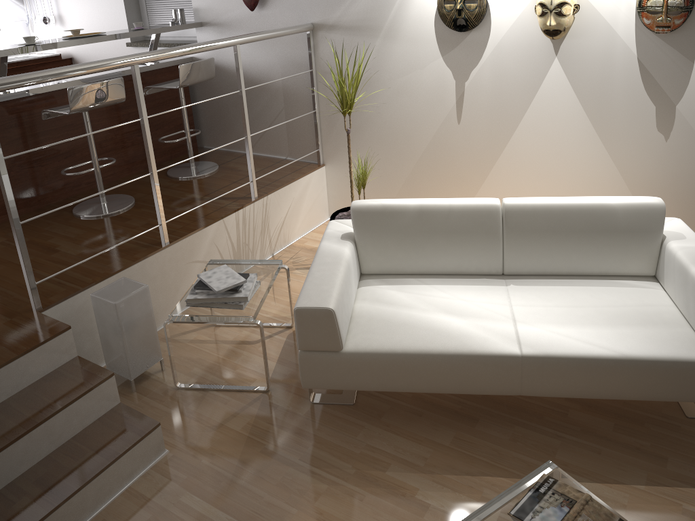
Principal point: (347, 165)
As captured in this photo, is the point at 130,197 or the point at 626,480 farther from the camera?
the point at 130,197

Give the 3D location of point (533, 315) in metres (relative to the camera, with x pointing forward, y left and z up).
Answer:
(2.51, -0.79, -0.63)

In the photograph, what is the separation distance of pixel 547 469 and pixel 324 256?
126 cm

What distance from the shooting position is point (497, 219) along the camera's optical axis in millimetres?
2820

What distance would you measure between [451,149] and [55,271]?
95.8 inches

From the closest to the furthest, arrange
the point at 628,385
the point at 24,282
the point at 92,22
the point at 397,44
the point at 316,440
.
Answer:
the point at 628,385 < the point at 316,440 < the point at 24,282 < the point at 397,44 < the point at 92,22

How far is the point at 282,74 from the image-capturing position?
14.7 ft

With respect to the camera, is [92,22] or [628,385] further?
[92,22]

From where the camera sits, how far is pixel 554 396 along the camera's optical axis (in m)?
2.33

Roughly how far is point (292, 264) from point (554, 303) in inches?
73.5

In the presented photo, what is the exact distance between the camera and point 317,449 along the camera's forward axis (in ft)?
7.88

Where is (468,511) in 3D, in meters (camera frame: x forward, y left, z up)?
(2.09, -0.43, -1.22)

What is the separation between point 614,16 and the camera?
3.15 m

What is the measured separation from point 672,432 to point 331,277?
4.91 ft

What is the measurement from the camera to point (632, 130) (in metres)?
3.27

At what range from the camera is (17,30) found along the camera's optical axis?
5999 mm

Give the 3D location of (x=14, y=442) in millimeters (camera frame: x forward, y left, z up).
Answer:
(2148, 1203, -1002)

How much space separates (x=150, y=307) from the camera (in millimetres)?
2838

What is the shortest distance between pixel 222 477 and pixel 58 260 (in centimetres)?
157

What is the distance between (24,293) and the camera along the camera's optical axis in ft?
9.42

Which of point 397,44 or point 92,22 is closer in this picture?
point 397,44

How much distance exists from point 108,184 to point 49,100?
749 millimetres

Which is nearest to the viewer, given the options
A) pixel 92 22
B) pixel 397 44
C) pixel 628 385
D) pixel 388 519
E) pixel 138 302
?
pixel 388 519
